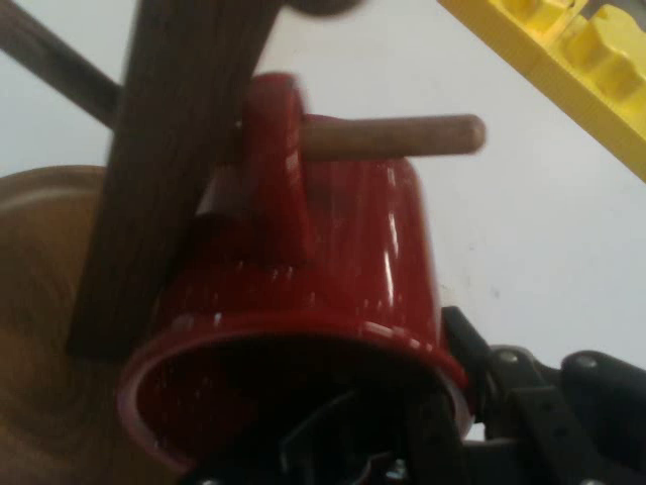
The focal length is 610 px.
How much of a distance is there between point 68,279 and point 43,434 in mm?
59

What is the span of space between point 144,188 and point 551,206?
0.33 m

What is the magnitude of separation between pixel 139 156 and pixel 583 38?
2.665ft

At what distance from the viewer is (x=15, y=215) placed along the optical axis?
0.24 meters

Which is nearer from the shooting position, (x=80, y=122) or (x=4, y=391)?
(x=4, y=391)

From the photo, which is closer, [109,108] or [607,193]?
[109,108]

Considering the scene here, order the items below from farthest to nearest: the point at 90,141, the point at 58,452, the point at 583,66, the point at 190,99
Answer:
the point at 583,66
the point at 90,141
the point at 58,452
the point at 190,99

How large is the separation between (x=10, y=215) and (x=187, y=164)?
0.14 metres

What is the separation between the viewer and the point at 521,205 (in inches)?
15.68

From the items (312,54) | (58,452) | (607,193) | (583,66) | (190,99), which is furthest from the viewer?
(583,66)

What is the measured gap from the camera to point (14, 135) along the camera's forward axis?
0.890 ft

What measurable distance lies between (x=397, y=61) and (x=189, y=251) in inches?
12.28

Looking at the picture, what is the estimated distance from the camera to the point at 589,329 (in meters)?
0.36

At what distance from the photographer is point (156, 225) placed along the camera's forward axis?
15.9cm

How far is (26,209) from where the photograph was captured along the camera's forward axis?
24.6 centimetres

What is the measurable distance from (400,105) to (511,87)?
119mm

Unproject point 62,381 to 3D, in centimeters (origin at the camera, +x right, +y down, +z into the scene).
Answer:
(-9.4, 5.0, 22.0)

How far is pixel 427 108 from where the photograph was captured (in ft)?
1.35

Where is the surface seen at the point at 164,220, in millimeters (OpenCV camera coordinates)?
(-41, -5, 157)

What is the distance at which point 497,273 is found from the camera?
0.36 meters

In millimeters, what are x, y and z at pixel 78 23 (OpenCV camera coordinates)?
(-129, -114, 323)

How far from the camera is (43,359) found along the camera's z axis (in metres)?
0.22

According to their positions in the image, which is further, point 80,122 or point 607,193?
point 607,193
